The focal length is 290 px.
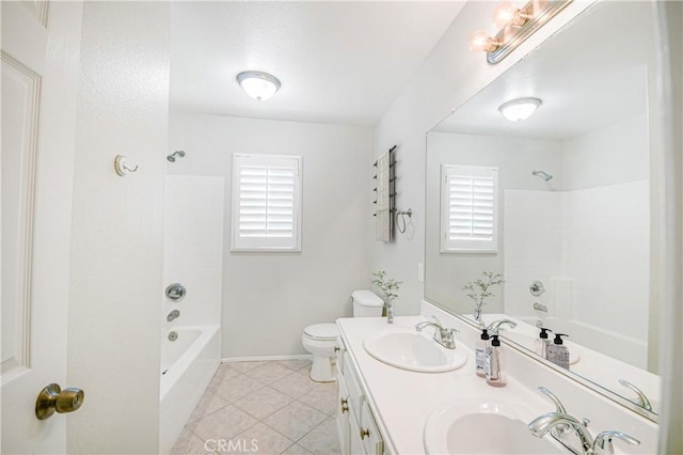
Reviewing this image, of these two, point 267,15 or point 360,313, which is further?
point 360,313

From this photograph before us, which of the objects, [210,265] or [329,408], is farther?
[210,265]

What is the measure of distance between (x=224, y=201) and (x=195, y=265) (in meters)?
0.69

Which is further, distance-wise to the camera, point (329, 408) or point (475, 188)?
point (329, 408)

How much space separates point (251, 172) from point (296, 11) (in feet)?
5.51

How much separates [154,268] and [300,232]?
1792mm

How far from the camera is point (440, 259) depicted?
1.73 m

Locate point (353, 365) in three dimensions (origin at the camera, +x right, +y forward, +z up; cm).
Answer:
(5, 128, -60)

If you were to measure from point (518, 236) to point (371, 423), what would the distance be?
2.95 ft

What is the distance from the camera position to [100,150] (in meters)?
1.00

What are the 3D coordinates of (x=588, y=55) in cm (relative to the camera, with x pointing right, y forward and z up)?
(76, 90, 53)

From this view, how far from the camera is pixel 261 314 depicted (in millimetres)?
3012

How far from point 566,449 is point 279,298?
2.61 metres

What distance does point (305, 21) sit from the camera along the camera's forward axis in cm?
167

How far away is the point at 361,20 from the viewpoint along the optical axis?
5.41 ft

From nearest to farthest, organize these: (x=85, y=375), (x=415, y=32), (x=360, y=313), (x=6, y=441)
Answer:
(x=6, y=441)
(x=85, y=375)
(x=415, y=32)
(x=360, y=313)

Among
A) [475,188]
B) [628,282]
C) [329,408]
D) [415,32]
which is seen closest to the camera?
[628,282]

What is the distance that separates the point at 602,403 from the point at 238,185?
2945 mm

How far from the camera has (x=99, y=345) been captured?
1013 millimetres

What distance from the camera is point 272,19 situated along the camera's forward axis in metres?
1.66

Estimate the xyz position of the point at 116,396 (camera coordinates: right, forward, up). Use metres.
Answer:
(-0.85, 1.10, -0.64)

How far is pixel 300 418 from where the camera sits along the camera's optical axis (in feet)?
6.84

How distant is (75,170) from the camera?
903mm
